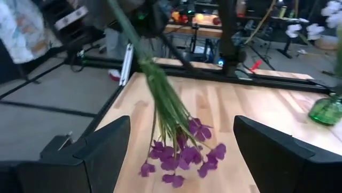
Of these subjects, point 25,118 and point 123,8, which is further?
point 25,118

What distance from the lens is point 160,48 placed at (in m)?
1.71

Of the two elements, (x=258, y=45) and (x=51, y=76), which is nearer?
(x=51, y=76)

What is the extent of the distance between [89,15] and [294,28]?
0.53 metres

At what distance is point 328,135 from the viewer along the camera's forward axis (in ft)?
1.44

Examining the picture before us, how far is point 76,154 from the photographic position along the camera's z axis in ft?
0.20

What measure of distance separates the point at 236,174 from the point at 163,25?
0.33 m

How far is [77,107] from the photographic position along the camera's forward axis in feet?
5.91

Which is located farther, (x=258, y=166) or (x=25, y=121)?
(x=25, y=121)

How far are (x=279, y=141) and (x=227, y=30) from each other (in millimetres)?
542

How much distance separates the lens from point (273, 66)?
3288mm

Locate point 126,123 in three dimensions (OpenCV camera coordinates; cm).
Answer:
(-2.4, 1.6, 9.8)

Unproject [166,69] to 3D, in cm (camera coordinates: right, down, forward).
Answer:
(-1.6, -9.7, 68.2)

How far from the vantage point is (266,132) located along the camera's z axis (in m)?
0.08

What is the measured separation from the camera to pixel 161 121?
229 millimetres

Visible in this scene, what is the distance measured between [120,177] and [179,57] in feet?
1.47

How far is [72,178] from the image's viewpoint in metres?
0.05
